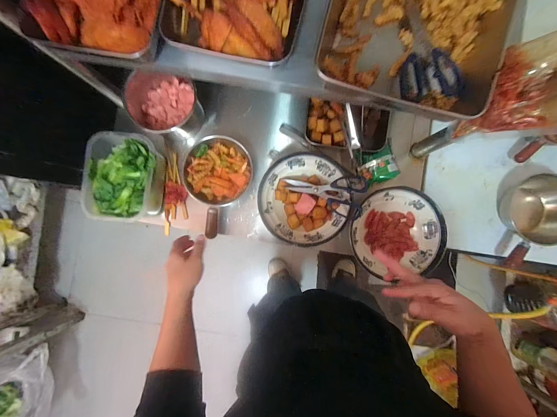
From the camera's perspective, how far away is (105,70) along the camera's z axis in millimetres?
650

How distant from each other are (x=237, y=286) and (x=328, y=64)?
4.260ft

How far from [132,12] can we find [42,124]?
1.594 feet

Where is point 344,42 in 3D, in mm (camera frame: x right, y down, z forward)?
(103, -261, 394)

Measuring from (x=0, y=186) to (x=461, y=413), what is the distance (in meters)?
1.738

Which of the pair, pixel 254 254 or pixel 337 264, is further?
pixel 254 254

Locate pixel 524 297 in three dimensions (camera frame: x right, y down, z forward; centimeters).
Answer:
(107.7, 39.2, 110.3)

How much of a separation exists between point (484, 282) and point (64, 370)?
2.258 meters

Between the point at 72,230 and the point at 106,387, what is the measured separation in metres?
1.008

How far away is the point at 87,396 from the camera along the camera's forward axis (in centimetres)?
147.1

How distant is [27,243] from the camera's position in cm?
117.4

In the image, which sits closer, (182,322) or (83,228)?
(182,322)

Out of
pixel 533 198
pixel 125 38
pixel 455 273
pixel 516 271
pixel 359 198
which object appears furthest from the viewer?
pixel 455 273

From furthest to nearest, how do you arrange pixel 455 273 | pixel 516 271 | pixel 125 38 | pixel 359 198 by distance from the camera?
1. pixel 455 273
2. pixel 516 271
3. pixel 359 198
4. pixel 125 38

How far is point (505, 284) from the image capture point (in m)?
1.241

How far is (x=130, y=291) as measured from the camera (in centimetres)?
162.9

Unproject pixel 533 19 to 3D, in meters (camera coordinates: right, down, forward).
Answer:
(0.550, -0.408, 0.543)

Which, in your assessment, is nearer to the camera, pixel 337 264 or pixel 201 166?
pixel 201 166

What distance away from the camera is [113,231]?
1514mm

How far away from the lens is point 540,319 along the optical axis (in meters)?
1.028

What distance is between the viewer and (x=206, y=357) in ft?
4.224

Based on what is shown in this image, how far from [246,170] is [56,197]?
1.253 meters

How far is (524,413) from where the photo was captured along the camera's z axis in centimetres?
32.4
